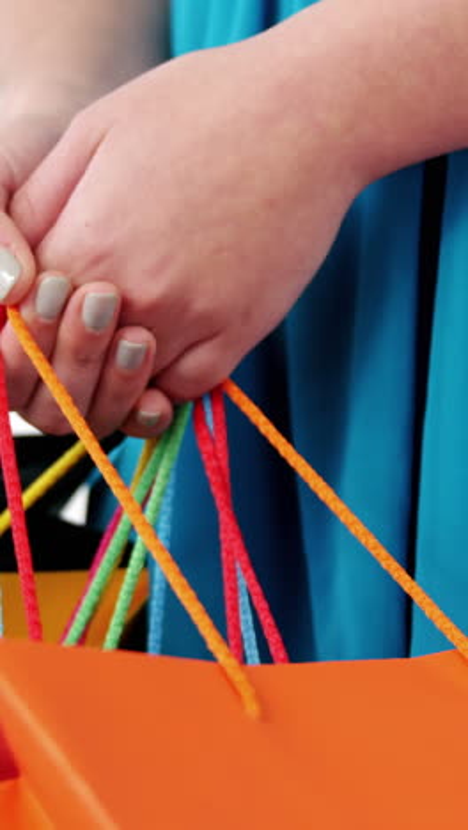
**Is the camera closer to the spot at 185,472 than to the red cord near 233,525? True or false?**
False.

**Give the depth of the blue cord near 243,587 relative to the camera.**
Around 54.9 cm.

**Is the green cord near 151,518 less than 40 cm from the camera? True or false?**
False.

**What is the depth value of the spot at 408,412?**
Around 52.9 cm.

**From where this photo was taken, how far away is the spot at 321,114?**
Around 48.2 cm.

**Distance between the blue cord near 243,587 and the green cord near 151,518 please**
Around 4.7 cm.

